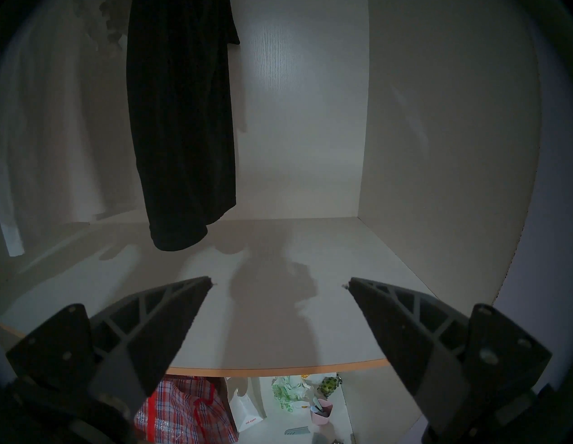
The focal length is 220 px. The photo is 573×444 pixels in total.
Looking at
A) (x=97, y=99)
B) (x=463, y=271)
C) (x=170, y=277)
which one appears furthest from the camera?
(x=97, y=99)

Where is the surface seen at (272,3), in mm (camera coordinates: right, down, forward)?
(-36, -600, 499)

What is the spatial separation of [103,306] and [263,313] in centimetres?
30.1

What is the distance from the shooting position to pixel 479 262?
290 millimetres

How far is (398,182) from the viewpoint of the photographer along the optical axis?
50.9 cm

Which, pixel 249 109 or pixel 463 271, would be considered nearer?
pixel 463 271

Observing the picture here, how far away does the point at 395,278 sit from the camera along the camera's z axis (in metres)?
0.45

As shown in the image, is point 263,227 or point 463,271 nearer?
point 463,271

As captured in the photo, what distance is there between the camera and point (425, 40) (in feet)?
1.13

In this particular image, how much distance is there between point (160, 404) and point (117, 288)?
0.872 feet

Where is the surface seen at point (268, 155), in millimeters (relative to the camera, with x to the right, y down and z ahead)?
(-55, -203, 664)

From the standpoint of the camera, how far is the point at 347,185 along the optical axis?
72.0cm

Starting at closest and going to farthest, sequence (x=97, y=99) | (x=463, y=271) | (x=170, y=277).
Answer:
(x=463, y=271) → (x=170, y=277) → (x=97, y=99)

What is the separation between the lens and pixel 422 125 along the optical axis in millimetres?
405

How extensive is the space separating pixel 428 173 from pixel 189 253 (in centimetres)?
56.6

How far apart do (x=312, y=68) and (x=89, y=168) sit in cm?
79.0

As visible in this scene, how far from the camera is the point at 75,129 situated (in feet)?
1.92

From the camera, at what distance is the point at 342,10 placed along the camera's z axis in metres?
0.52

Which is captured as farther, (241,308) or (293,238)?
(293,238)

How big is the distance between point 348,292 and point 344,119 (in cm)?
50.0

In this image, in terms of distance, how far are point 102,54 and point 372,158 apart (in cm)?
88.8

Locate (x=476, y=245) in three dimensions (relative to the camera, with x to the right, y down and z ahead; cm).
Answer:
(28.7, 3.6, 29.6)

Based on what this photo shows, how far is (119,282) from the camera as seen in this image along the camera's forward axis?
0.42 metres
